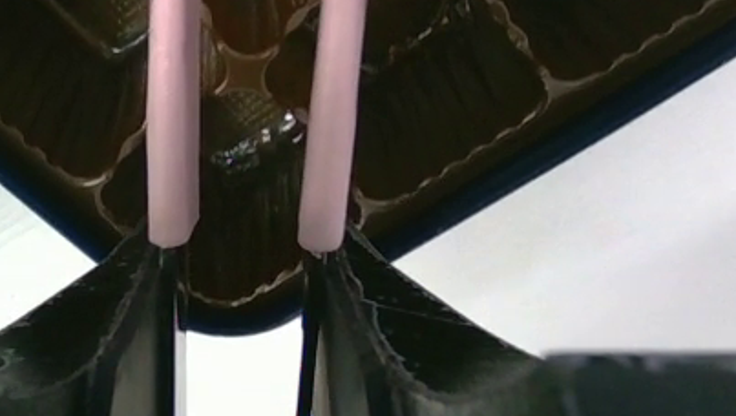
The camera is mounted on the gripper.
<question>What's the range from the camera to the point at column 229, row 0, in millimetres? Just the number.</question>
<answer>153</answer>
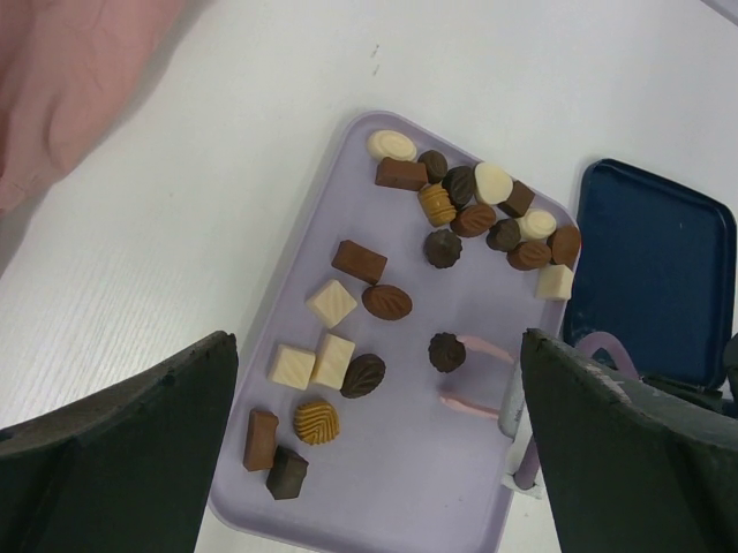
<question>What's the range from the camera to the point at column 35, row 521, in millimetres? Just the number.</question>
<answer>64</answer>
